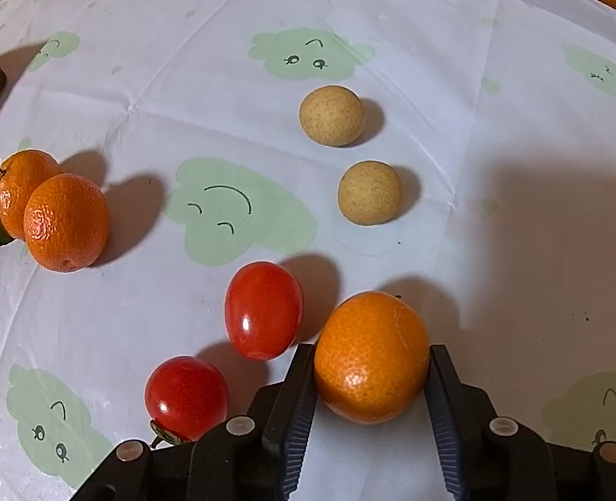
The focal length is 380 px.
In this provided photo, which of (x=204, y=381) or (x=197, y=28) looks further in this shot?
(x=197, y=28)

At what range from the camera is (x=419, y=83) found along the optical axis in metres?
0.167

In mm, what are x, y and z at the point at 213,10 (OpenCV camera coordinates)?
(-68, -153, 202)

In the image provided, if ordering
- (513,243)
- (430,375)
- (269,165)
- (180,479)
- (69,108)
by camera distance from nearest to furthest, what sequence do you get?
(180,479) < (430,375) < (513,243) < (269,165) < (69,108)

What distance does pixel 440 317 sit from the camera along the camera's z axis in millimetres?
127

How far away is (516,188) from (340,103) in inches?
3.29

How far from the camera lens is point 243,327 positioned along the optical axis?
0.367ft

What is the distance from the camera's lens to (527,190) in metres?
0.141

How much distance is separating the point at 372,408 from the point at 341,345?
20mm

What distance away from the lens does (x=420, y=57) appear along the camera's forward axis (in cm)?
17.4

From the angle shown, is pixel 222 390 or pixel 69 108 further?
pixel 69 108

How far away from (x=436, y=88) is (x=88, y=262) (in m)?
0.176

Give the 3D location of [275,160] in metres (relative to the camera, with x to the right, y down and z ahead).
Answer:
(-0.014, -0.038, 0.157)

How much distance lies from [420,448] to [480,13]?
244mm

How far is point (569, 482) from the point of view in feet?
0.175

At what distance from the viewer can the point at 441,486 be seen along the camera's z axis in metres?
0.104

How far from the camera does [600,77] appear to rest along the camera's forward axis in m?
0.165

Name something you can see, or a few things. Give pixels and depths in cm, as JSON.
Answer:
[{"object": "cloth", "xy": [562, 171], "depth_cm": 14.3}, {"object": "cherry tomatoes", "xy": [263, 310], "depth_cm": 11.2}]
